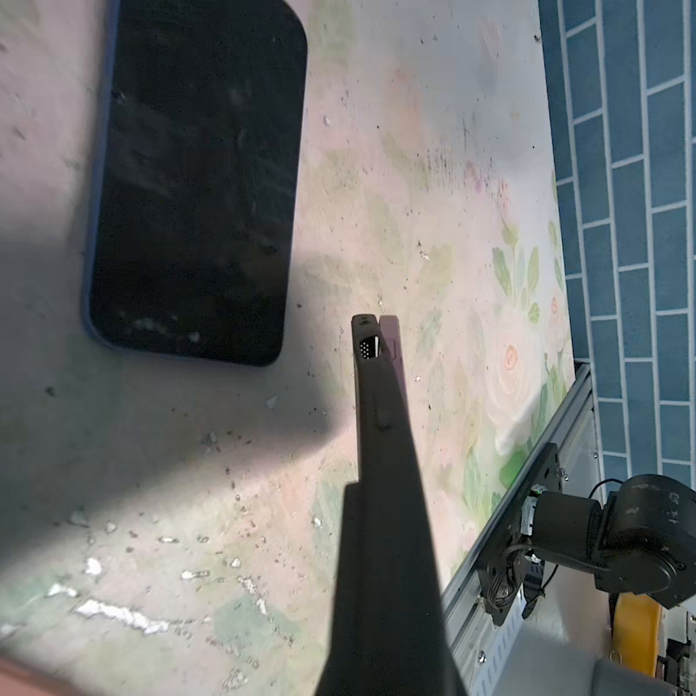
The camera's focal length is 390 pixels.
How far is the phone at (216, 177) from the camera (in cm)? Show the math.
Actual size: about 7.4 cm
Edges: (95, 167), (295, 185)
Apparent size = sqrt((295 - 95)^2 + (185 - 167)^2) = 201 px
Distance from the camera = focal length * actual size / apparent size = 390 * 7.4 / 201 = 14.4 cm
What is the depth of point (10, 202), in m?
0.110
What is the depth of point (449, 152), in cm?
29.3
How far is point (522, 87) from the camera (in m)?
0.401
